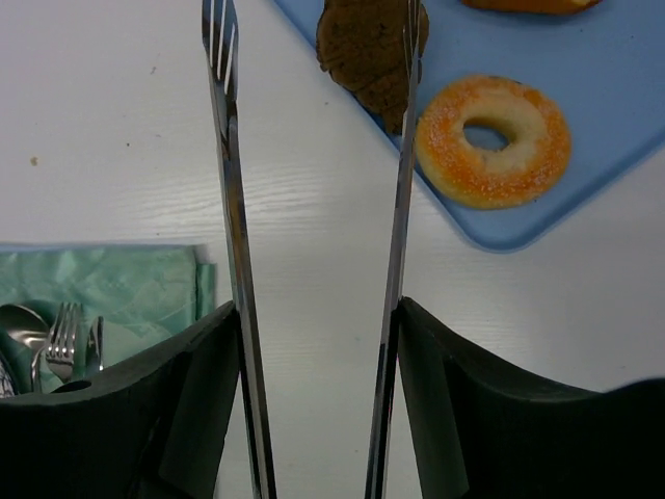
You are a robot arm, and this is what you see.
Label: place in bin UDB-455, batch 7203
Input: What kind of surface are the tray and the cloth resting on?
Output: They are resting on a plain, pale, smooth tabletop.
Input: Depth estimate for point column 622, row 384, please. A rough figure will do.
Output: 294mm.
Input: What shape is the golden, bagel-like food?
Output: A ring
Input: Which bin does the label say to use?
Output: The label says to use bin UDB-455.
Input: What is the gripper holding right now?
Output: Nothing
